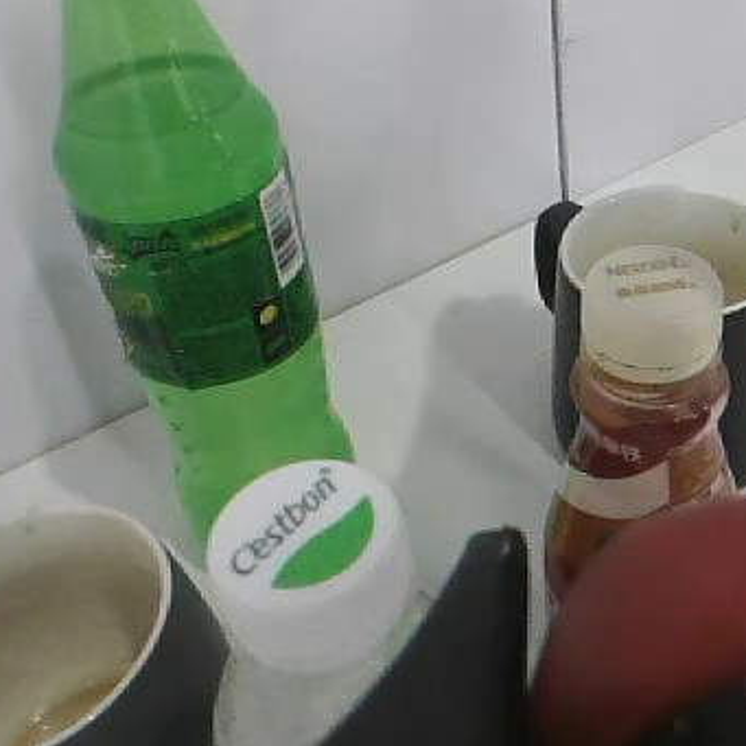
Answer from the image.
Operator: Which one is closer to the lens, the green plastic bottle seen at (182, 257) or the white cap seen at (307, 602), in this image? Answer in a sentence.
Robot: Measured from the camera, the closer of the green plastic bottle seen at (182, 257) and the white cap seen at (307, 602) is the white cap.
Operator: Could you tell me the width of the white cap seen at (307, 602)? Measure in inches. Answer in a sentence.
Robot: The true width of the white cap seen at (307, 602) is 1.2 in.
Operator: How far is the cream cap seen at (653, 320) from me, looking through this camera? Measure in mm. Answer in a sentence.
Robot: The camera is separated from the cream cap seen at (653, 320) by 235 mm.
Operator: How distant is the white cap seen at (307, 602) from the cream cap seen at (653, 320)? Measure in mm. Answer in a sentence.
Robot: The straight-line distance between the cream cap seen at (653, 320) and the white cap seen at (307, 602) is 102 mm.
